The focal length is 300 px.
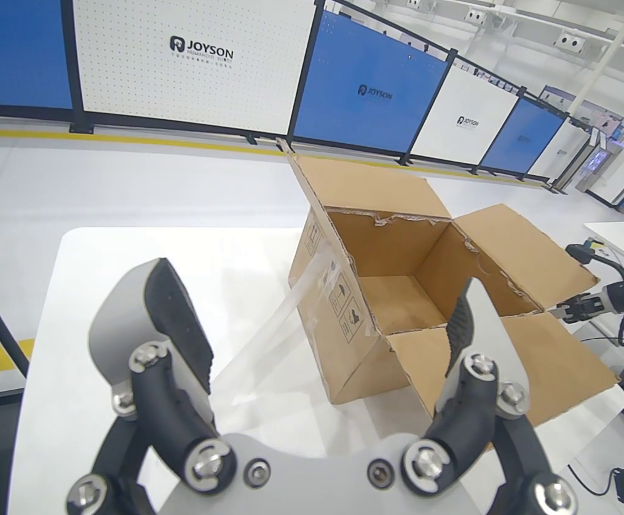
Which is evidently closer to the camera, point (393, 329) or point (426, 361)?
point (426, 361)

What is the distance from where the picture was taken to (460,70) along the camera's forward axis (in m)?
2.81

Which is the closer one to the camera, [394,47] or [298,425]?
[298,425]

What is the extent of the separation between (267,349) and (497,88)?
12.909 feet

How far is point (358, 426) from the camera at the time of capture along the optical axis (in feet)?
1.22

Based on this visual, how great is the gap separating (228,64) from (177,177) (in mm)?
920

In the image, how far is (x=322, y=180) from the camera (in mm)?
480

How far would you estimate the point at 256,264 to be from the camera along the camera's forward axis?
554mm

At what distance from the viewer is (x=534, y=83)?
473.1cm

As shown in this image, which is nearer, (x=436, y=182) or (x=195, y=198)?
(x=195, y=198)

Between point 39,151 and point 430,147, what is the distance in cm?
343.0

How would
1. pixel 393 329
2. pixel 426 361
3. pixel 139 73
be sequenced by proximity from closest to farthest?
pixel 426 361 → pixel 393 329 → pixel 139 73

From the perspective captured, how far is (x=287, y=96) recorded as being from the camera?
237.7 cm

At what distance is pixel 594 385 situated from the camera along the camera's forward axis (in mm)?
296

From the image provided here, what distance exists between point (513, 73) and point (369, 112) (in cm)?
403.5

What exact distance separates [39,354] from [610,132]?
22.840ft

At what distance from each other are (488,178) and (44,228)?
4535 millimetres

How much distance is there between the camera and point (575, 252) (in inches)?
20.35

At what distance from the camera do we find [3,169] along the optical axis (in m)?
1.50

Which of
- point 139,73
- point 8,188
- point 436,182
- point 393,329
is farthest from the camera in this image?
point 436,182

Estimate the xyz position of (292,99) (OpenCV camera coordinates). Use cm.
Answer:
(-15.9, -128.4, 241.0)

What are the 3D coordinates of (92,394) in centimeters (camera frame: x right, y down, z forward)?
(-24.7, 15.4, 31.9)

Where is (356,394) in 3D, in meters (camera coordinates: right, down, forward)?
(0.060, 0.184, 0.384)
